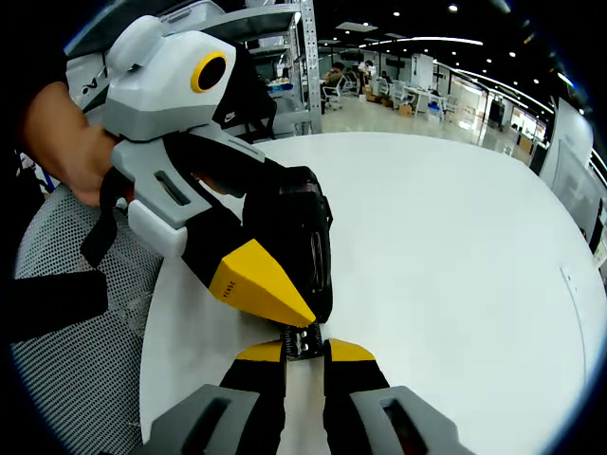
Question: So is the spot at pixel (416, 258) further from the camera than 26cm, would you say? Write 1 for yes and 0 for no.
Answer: 0

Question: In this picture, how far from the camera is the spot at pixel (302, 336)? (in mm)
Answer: roughly 114mm

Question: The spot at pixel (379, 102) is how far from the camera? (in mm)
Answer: roughly 3569mm

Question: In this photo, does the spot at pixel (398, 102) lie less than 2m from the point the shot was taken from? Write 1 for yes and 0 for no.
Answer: 0

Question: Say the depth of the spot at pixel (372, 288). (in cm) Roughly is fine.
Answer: roughly 15cm

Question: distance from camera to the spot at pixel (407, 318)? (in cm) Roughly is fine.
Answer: roughly 13cm

